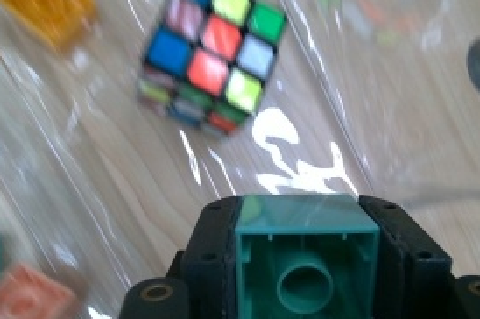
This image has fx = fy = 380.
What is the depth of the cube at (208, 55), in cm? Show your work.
Physical size ≈ 5.3 cm
Endpoints: (155, 34), (267, 79)
Size in the image = √((267 − 155)² + (79 − 34)²) = 121 px
Distance from the camera = focal length × physical size / size in the image = 380 × 5.3 / 121 = 16.6 cm
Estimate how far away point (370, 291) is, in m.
0.087
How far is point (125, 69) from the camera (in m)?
0.214
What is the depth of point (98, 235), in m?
0.205
